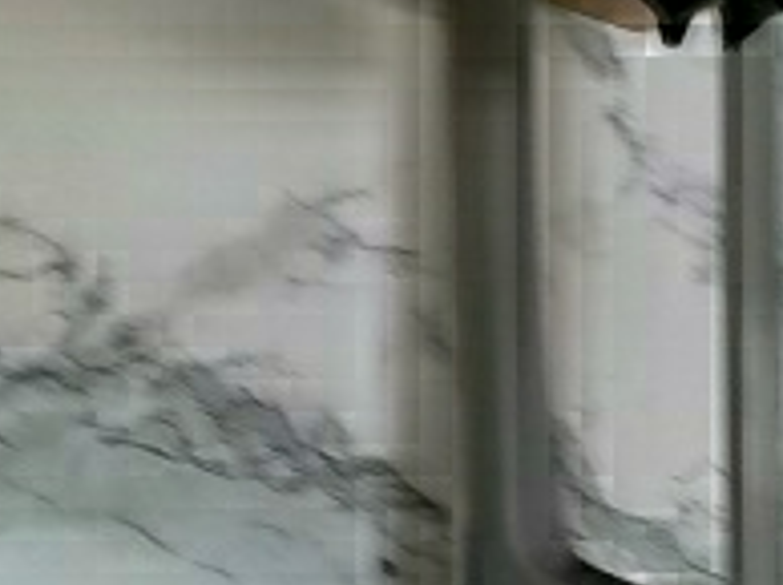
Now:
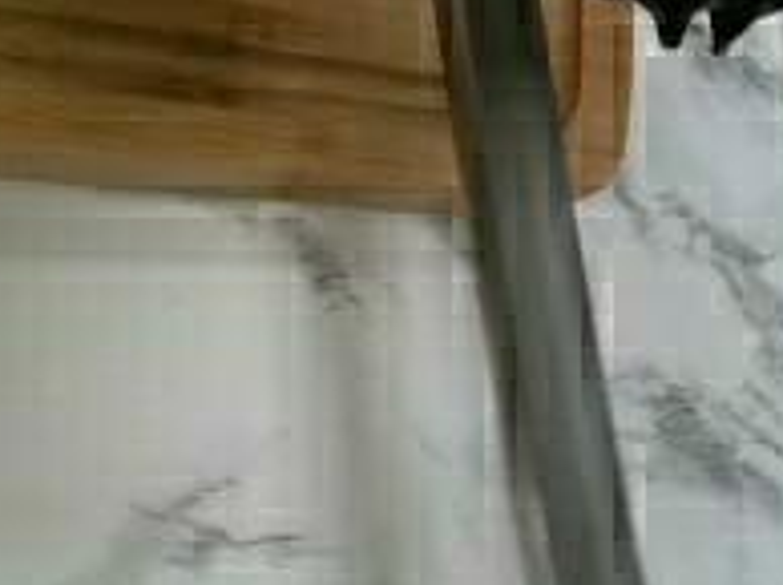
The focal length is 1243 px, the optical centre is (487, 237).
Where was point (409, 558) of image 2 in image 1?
hidden
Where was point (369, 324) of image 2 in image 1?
hidden
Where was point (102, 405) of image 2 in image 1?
[276, 102]
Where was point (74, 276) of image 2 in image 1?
out of view
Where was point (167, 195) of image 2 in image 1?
out of view
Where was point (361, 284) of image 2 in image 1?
hidden
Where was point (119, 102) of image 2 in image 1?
out of view
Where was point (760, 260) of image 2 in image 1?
out of view
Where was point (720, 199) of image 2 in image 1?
out of view
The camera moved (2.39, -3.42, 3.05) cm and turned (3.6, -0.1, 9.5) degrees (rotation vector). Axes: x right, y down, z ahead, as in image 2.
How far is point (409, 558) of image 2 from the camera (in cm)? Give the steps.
Match in image 1: hidden, so can't triangulate
Depth ≈ 25.1 cm
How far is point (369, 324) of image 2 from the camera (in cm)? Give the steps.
Match in image 1: hidden, so can't triangulate
Depth ≈ 25.8 cm
